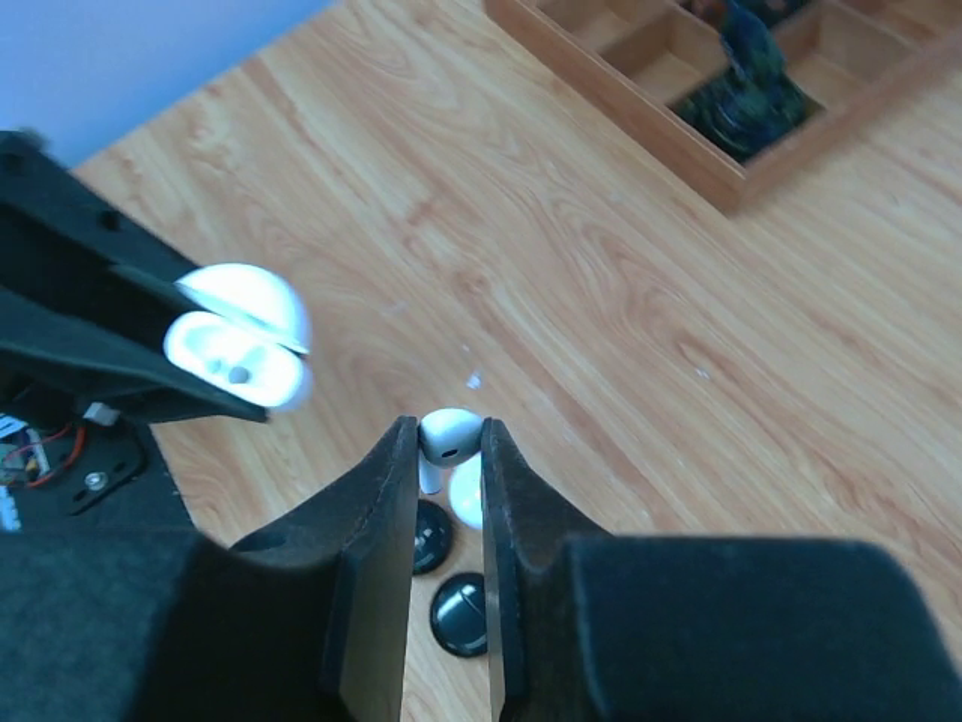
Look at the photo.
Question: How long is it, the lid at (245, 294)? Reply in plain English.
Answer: Around 4.2 centimetres long.

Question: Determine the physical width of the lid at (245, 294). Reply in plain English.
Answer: That'd be about 2.1 centimetres.

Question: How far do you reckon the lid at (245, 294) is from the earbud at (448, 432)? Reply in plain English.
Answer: Close to 8.7 centimetres.

